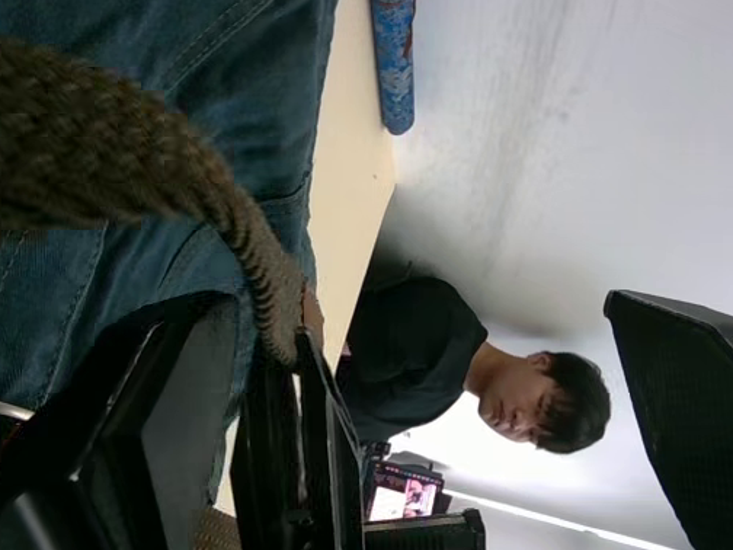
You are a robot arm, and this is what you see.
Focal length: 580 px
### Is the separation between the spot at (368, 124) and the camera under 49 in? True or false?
true

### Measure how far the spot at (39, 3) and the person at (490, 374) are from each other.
roughly 35.8 in

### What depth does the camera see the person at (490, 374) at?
roughly 38.5 in

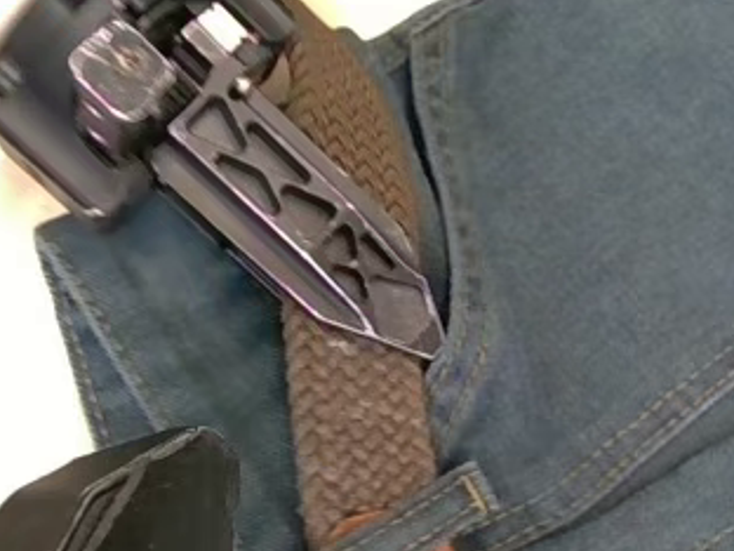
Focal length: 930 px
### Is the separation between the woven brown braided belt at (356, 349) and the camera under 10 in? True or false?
true

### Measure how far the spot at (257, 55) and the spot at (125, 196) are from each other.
roughly 1.5 in

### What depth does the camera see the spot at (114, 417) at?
roughly 8.3 in

